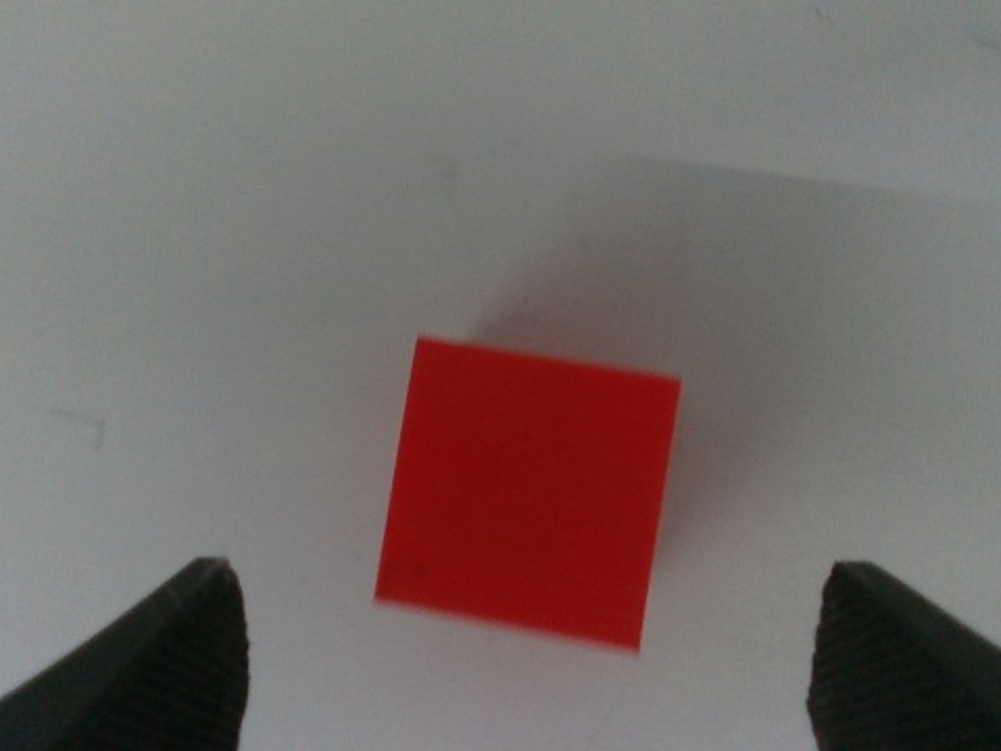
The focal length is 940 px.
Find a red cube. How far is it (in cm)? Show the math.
Position in the image: (528, 495)
Edges: (505, 624), (549, 356)
Size in the image = sqrt((549 - 505)^2 + (624 - 356)^2) = 272 px
True size ≈ 4.9 cm
Distance from the camera = focal length * true size / size in the image = 940 * 4.9 / 272 = 16.9 cm
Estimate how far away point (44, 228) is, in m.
0.23
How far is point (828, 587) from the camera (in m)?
0.12
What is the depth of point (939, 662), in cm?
9.1
